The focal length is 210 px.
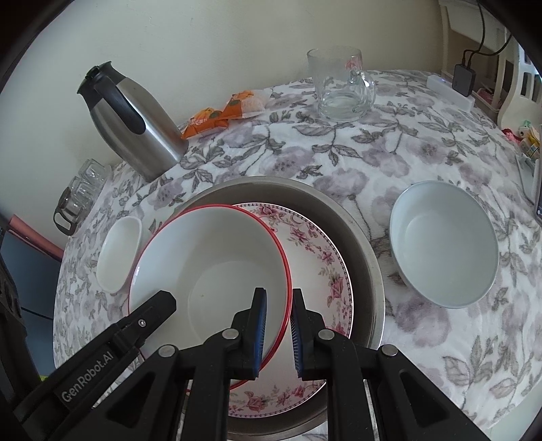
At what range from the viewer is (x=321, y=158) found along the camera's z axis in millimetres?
255

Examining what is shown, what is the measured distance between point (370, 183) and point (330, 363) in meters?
0.210

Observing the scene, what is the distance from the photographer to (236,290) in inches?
6.52

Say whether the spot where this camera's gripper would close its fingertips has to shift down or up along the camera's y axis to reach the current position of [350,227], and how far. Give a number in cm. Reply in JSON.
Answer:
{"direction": "up", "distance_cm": 4.5}

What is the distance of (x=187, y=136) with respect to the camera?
347 millimetres

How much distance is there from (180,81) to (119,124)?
0.235 metres

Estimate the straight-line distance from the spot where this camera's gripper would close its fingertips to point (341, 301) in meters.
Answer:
0.046

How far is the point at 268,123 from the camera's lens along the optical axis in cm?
30.9

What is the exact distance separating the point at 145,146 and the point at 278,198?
294 millimetres

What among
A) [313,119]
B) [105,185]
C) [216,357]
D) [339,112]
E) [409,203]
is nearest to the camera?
[216,357]

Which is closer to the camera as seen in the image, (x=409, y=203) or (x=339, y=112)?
(x=409, y=203)

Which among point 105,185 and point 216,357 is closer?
point 216,357

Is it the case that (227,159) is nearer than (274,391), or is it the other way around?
(274,391)

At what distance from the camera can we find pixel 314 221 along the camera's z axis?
0.163 metres

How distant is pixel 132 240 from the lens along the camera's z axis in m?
0.271

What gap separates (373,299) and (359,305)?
0.035ft

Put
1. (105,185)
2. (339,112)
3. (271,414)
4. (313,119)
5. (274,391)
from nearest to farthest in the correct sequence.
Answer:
1. (271,414)
2. (274,391)
3. (339,112)
4. (313,119)
5. (105,185)

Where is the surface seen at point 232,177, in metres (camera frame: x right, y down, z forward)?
(-0.061, -0.089, 0.288)

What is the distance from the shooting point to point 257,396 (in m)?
0.127

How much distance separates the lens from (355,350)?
67mm

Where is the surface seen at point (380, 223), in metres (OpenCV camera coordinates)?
(0.110, -0.017, 0.197)

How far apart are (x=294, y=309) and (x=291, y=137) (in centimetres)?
26.4

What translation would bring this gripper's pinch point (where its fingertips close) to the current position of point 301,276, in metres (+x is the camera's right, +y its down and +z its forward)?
(0.021, -0.005, 0.046)

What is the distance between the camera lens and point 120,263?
0.263 m

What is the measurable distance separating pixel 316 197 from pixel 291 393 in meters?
0.152

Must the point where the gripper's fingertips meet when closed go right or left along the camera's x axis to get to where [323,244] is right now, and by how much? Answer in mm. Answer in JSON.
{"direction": "right", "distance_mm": 35}

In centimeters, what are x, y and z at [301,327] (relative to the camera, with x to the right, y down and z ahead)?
(1.2, 3.9, 8.6)
